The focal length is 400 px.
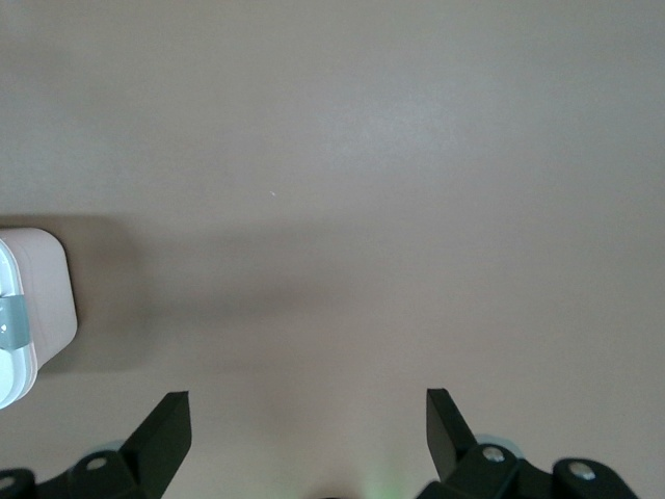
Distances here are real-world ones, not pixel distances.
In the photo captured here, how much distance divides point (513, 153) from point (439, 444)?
1.805 feet

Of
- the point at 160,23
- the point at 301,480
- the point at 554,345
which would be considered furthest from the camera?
the point at 301,480

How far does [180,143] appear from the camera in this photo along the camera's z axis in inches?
23.33

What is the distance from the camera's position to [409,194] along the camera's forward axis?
60.6 centimetres

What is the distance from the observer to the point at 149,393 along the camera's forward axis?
26.32 inches

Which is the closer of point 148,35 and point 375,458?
point 148,35

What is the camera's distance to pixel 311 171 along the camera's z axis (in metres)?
0.60

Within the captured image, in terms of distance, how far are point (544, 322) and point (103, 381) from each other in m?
0.73

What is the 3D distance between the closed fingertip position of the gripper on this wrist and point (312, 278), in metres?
0.47

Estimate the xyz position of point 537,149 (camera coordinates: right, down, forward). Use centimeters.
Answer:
(30.0, -15.1, 59.2)

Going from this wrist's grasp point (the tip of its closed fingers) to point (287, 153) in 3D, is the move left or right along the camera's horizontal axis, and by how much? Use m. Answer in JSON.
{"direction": "left", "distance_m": 0.060}

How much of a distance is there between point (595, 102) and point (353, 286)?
0.45 m

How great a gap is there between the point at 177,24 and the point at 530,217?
1.930 ft

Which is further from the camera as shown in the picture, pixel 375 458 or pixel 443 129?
pixel 375 458

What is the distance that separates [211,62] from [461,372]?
0.61 metres

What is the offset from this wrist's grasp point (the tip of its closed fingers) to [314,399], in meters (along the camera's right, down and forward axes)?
(-0.024, 0.188, 0.506)

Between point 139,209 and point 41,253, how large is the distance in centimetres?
14.1

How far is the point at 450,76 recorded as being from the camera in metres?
0.57

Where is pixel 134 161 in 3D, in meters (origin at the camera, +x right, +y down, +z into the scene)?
(-0.300, -0.134, 0.598)

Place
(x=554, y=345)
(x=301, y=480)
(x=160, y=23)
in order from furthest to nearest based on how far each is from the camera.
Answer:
(x=301, y=480) → (x=554, y=345) → (x=160, y=23)

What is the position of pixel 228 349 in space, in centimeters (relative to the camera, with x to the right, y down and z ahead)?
(-17.4, 16.1, 65.4)

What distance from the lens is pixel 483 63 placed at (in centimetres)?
57.0

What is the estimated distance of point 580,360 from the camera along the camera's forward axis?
65.5cm

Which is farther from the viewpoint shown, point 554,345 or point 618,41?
point 554,345

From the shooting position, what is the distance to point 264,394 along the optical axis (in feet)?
2.19

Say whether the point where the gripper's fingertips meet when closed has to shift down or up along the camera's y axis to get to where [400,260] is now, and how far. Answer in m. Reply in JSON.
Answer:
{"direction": "up", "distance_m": 0.045}

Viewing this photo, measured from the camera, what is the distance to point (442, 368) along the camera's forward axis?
0.66m
